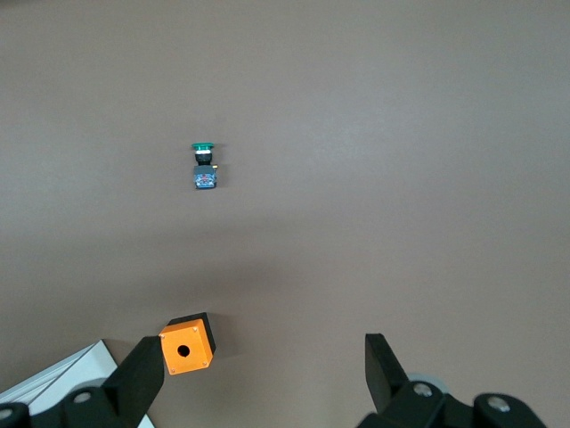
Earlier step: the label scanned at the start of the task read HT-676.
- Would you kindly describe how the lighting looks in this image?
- Soft and rather dim, with faint shadows.
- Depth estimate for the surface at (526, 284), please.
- 643 millimetres, roughly.
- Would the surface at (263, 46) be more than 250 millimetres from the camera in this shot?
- yes
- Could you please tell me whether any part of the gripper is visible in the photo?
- Yes, it is.
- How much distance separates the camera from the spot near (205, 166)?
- The depth is 599 millimetres.
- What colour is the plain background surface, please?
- The surface is a greyish beige.
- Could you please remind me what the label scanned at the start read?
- HT-676
